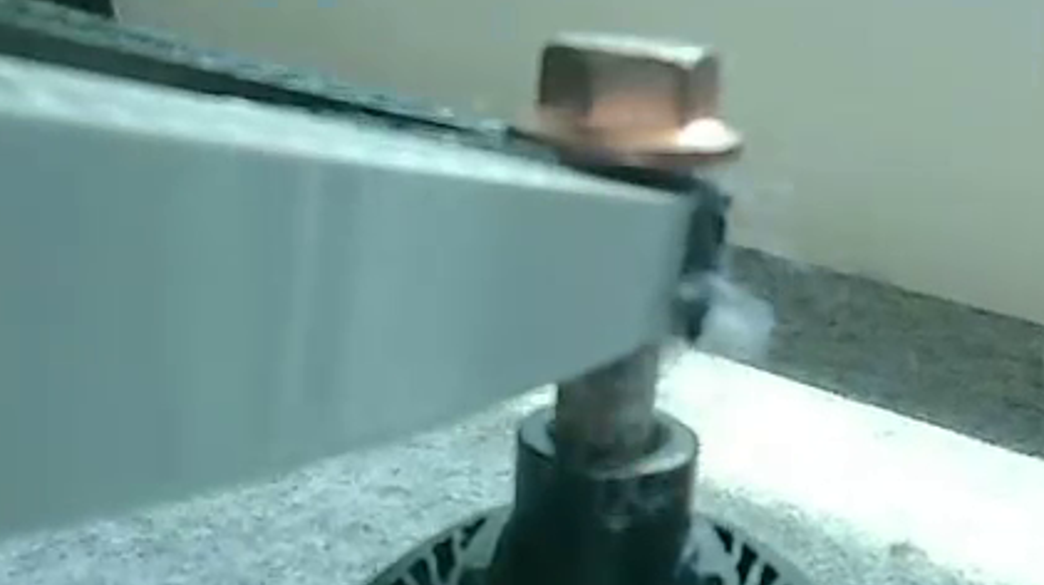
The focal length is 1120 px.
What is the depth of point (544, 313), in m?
0.07
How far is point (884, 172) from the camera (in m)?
0.49
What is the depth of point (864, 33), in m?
0.47
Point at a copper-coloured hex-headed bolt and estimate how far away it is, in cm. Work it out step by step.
Location: (626, 100)
Edge pixels: (538, 89), (718, 110)
Size in pixels = √((718 − 538)² + (110 − 89)²) = 181 px
Physical size ≈ 1.6 cm
Distance = focal length × physical size ÷ size in pixels = 1120 × 1.6 ÷ 181 = 9.9 cm
